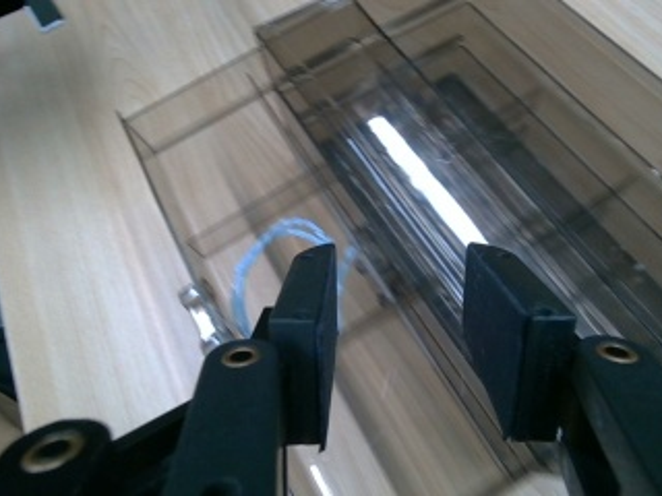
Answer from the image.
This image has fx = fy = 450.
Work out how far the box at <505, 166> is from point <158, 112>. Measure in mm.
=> Just about 262 millimeters.
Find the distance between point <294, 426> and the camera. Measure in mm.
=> Depth: 76 millimeters.
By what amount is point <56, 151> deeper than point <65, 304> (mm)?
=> 56 millimeters more distance.
